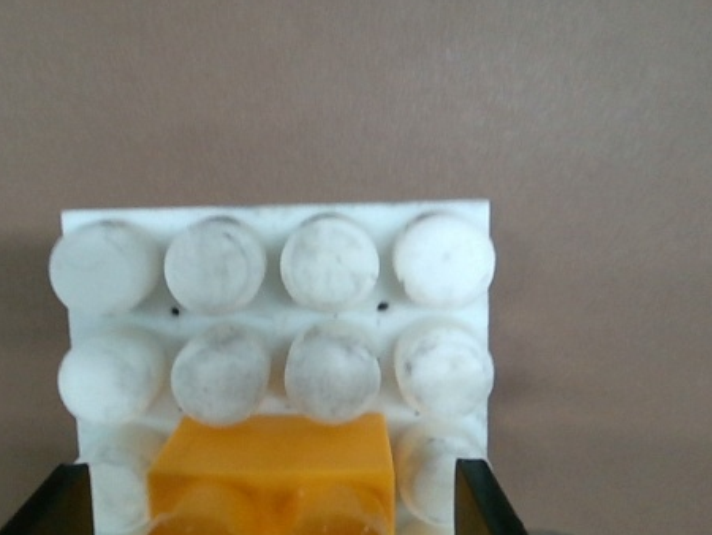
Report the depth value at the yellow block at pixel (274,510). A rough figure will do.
15 cm.
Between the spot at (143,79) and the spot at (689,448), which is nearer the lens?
The spot at (143,79).
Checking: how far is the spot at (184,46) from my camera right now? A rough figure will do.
17 cm.
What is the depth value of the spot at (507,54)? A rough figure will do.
17 cm.
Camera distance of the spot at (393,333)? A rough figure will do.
18 cm.
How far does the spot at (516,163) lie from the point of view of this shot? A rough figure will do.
18 cm.
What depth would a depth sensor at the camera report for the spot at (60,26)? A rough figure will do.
17 cm.
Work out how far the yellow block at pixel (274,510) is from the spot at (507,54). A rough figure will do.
14 cm.
